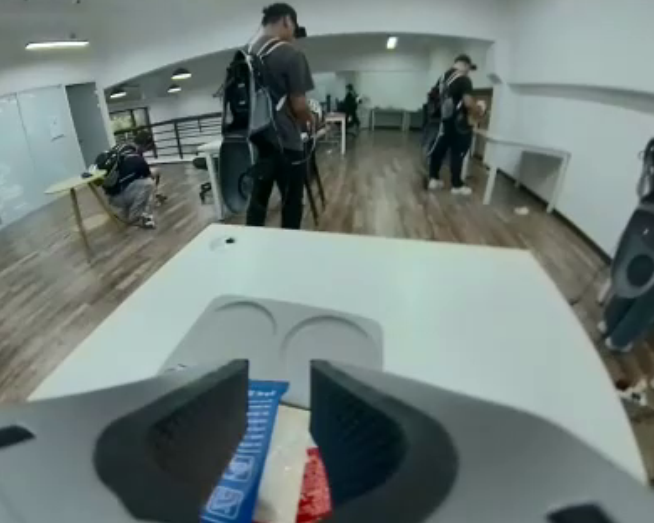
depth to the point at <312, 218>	2.33 meters
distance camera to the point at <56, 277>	1.43 meters
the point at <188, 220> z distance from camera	2.31 meters
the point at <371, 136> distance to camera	5.47 meters
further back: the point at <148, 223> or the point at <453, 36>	the point at <453, 36>
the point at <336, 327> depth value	0.26 meters
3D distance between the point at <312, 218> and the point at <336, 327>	2.13 meters
